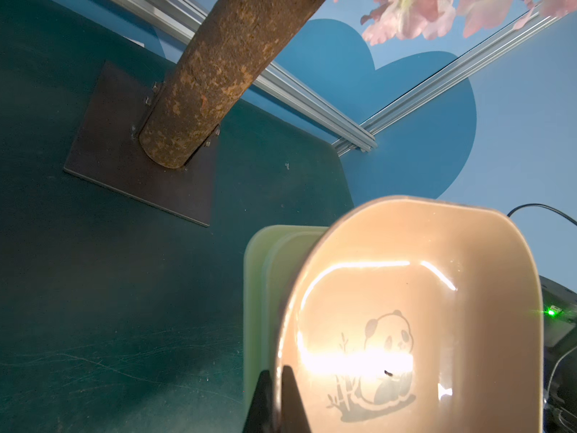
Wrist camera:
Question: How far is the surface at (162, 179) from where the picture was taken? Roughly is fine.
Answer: Maybe 26 cm.

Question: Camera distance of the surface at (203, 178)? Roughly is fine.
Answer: Close to 30 cm.

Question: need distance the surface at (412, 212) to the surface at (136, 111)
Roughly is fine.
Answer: That's roughly 28 cm.

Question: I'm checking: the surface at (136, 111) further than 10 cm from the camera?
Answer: yep

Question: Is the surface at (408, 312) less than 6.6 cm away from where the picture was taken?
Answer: nope

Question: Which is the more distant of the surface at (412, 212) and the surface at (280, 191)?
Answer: I'd go with the surface at (280, 191).

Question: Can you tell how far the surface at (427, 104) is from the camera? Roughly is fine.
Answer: Depth: 62 cm.

